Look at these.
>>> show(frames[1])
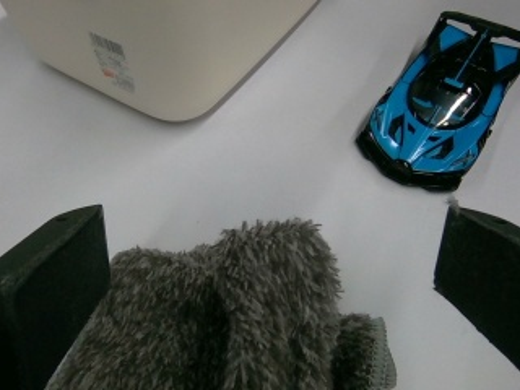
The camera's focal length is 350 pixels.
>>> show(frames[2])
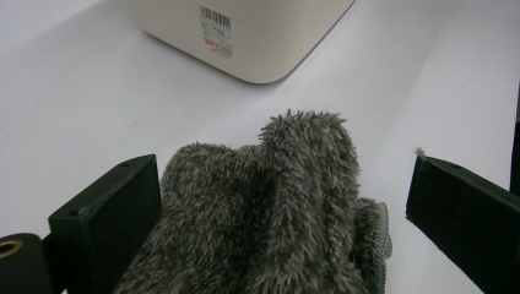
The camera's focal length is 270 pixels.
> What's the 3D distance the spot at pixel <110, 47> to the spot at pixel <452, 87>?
Close to 318 mm.
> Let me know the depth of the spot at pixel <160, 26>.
Depth: 227 mm.
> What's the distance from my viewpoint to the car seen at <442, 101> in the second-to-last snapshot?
Approximately 229 mm.
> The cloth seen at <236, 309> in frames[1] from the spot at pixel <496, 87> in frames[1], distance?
They're about 238 mm apart.
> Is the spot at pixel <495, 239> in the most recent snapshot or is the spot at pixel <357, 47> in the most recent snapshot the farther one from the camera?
My answer is the spot at pixel <357, 47> in the most recent snapshot.
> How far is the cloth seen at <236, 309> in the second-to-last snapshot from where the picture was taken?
Maybe 95 mm.
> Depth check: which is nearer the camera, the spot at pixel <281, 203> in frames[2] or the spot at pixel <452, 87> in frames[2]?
The spot at pixel <281, 203> in frames[2] is closer.
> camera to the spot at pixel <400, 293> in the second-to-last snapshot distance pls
Around 186 mm.
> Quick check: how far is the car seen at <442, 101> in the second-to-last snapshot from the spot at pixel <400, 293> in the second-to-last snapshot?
roughly 126 mm
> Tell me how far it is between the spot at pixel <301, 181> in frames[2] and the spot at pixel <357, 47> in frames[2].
They're about 219 mm apart.
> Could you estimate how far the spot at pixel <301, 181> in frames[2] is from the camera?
Roughly 88 mm from the viewpoint.
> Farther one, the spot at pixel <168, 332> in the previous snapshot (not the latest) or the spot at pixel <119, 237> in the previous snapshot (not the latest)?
The spot at pixel <119, 237> in the previous snapshot (not the latest) is the farther one.
